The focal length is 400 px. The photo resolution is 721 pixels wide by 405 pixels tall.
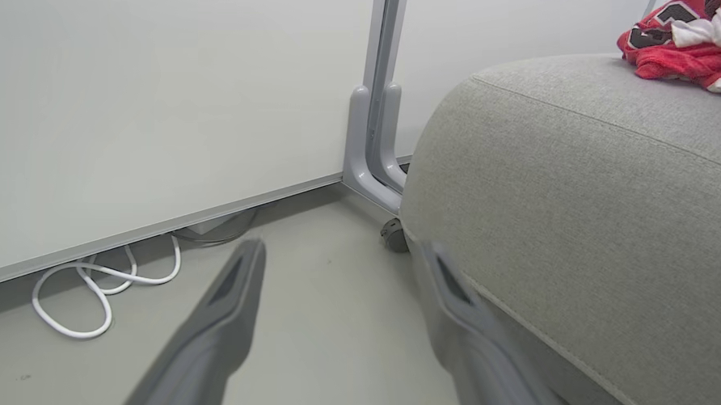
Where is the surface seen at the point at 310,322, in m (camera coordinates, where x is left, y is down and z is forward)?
(0.070, 0.169, 0.544)

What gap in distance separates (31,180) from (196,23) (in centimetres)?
26.5

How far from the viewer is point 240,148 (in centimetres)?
59.7

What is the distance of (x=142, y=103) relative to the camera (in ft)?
1.57

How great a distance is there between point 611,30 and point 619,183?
3.514ft

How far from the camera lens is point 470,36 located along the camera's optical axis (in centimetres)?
80.8

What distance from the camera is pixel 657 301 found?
1.034 feet

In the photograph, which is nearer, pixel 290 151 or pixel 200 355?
pixel 200 355

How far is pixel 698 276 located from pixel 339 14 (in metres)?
0.54

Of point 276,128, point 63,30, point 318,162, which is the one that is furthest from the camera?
point 318,162

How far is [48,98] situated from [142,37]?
0.12m

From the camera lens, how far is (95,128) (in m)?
0.46

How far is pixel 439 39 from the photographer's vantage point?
759 millimetres

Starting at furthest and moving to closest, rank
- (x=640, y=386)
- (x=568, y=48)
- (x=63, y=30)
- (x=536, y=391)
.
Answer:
(x=568, y=48)
(x=63, y=30)
(x=640, y=386)
(x=536, y=391)

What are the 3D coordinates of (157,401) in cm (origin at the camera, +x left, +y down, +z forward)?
(3.3, 3.2, 6.1)

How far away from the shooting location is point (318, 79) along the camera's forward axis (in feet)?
2.07

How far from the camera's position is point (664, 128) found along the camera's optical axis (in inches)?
12.89

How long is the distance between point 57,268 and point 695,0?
0.84m

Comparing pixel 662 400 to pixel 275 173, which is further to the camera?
pixel 275 173

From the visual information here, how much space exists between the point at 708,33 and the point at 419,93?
0.48 metres

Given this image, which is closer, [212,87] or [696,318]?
[696,318]

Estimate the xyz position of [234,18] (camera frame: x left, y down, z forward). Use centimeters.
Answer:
(15.9, -23.3, 50.4)

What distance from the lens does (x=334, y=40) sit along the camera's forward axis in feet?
2.02
